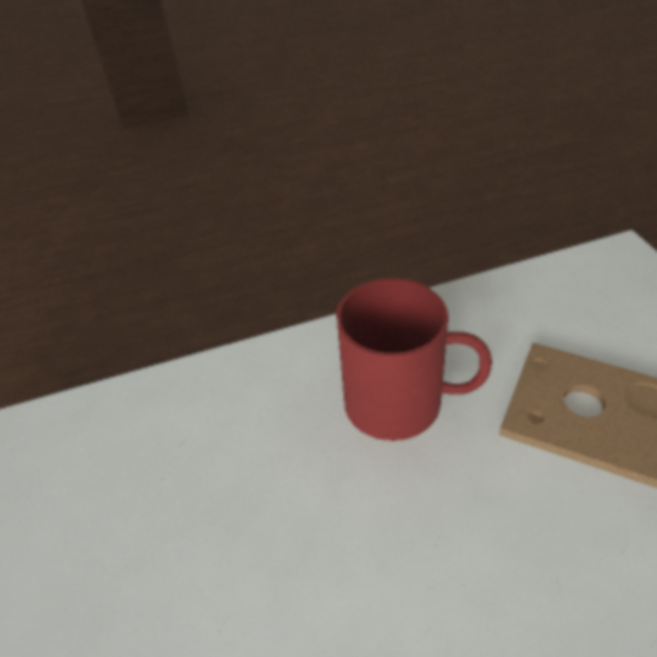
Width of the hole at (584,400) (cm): 3cm
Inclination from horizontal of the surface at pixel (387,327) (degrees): 90°
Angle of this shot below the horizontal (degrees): 45°
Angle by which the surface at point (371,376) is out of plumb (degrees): 0°
